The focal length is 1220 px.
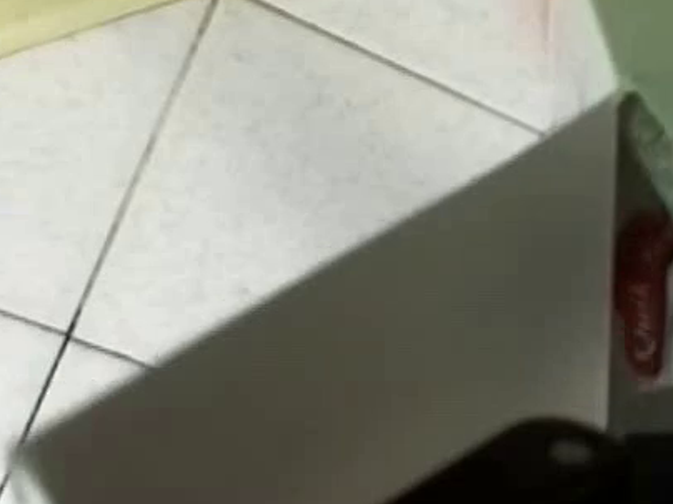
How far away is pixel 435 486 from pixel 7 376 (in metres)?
0.251

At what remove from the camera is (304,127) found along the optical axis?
305 millimetres

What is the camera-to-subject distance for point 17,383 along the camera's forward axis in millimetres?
348

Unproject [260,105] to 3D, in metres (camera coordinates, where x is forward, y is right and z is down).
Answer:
(0.303, -0.018, -0.036)

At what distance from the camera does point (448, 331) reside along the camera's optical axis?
15.4 centimetres

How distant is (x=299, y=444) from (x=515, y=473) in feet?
0.116

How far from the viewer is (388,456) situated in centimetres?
15.2

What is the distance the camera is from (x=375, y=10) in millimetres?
290

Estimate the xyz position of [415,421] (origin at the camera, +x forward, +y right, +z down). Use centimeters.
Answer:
(15.4, 1.0, 2.1)

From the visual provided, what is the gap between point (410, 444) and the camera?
0.154 m

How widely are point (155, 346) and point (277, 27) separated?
99 mm

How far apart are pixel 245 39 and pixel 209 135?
0.089 feet

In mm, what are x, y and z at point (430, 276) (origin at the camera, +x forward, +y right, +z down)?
(151, 12, 3)

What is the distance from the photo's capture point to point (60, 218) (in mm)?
321

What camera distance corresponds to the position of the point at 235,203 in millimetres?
317

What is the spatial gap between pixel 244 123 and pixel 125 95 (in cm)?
2.8

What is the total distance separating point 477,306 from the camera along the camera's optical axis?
15.7 cm
